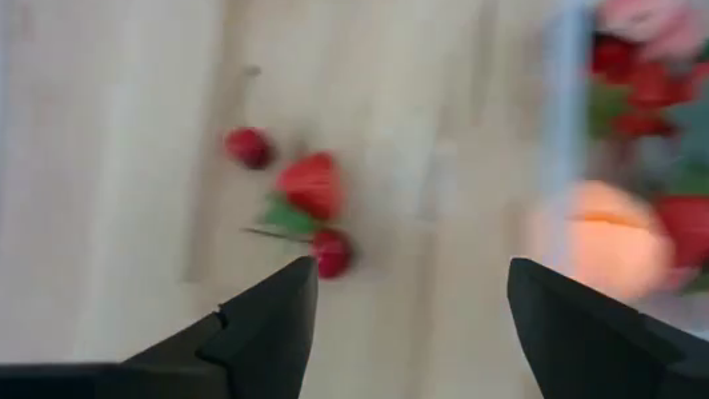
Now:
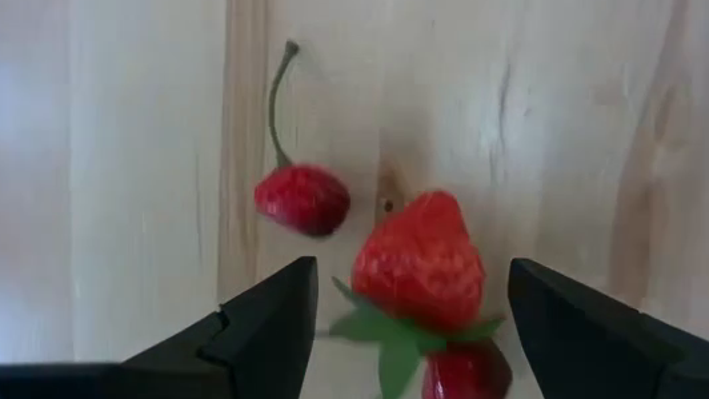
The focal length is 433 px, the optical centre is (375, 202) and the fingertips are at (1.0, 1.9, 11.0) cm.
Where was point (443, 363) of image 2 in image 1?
[319, 238]
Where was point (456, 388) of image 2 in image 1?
[327, 253]
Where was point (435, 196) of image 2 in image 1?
[322, 153]
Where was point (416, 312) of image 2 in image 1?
[307, 209]
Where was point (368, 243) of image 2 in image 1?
[283, 173]
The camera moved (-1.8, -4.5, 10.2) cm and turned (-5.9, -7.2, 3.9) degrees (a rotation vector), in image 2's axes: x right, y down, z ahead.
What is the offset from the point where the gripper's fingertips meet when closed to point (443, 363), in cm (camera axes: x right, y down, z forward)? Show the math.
In image 1: (319, 238)
Lens distortion: small
With the camera's turn undone = (319, 238) rotated by (5.9, 7.2, -3.9) degrees = (375, 195)
Disparity in y = 195 - 363 = -168 px
Pixels from centre = 195 - 202 = -7 px
Depth = (focal length * move down - pixels from centre * move ahead) / disparity = (433 * (-4.5) - (-7) * 10.2) / (-168) = (-1948.5 - (-71.4)) / (-168) = -1877.1 / (-168) = 11.2 cm
Right of the camera = (x - centre x) * depth / focal length = (443 - 375) * 11.2 / 433 = 1.8 cm
Down from the camera = (y - centre y) * depth / focal length = (363 - 202) * 11.2 / 433 = 4.2 cm
From the fingertips = (right, down, depth) - fingertips = (1.8, 4.2, 11.2) - (1.0, 1.9, 11.0) = (0.8, 2.3, 0.2) cm
Is that point where the fingertips would close? no
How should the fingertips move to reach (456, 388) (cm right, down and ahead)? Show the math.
In image 1: (327, 253)
Lens distortion: small
With the camera's turn undone = (327, 253) rotated by (5.9, 7.2, -3.9) degrees = (384, 209)
Disparity in y = 209 - 388 = -179 px
Pixels from centre = 209 - 202 = 7 px
Depth = (focal length * move down - pixels from centre * move ahead) / disparity = (433 * (-4.5) - 7 * 10.2) / (-179) = (-1948.5 - 71.4) / (-179) = -2019.9 / (-179) = 11.3 cm
Right of the camera = (x - centre x) * depth / focal length = (456 - 375) * 11.3 / 433 = 2.1 cm
Down from the camera = (y - centre y) * depth / focal length = (388 - 202) * 11.3 / 433 = 4.9 cm
From the fingertips = (right, down, depth) - fingertips = (2.1, 4.9, 11.3) - (1.0, 1.9, 11.0) = (1.1, 3.0, 0.3) cm
Is that point where the fingertips would close? no
